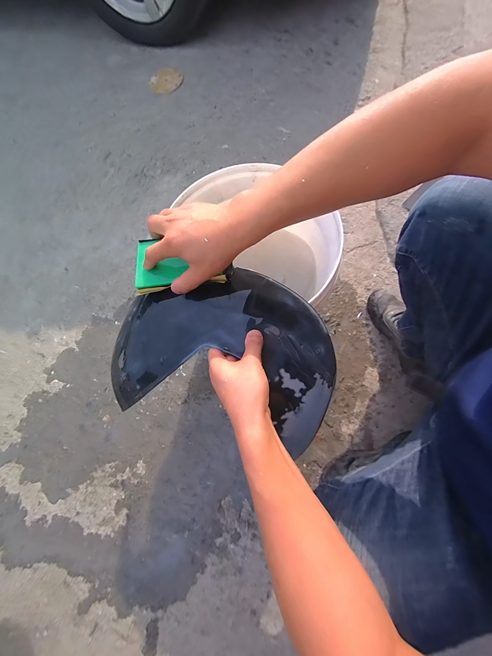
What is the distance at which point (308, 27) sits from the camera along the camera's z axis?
1.002 meters

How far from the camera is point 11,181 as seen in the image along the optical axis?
0.864m

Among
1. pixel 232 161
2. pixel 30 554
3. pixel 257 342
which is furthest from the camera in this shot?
pixel 232 161

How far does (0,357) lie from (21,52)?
4.590ft

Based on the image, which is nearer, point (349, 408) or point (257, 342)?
point (257, 342)

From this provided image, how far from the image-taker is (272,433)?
258mm

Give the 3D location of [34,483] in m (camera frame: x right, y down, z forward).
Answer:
(-0.513, 0.378, 0.575)

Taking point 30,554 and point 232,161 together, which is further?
point 232,161

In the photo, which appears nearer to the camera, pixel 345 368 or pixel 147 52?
pixel 345 368

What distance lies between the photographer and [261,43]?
3.346 ft

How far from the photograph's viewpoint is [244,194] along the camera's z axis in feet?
0.829

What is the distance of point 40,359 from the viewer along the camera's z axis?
0.679 m

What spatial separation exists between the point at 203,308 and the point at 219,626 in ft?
2.101

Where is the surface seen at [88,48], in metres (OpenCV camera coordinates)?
(-0.701, -1.242, 1.054)

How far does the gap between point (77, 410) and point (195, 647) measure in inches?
22.09

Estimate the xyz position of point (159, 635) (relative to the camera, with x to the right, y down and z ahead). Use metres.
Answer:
(-0.170, 0.604, 0.466)

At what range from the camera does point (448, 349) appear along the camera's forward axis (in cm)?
37.4

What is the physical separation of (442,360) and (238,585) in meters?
0.611

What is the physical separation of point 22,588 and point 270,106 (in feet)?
5.087

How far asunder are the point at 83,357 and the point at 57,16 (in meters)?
1.652

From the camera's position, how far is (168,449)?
60.9 centimetres

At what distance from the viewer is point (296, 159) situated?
0.226m

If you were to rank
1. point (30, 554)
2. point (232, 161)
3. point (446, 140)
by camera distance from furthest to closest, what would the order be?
point (232, 161), point (30, 554), point (446, 140)
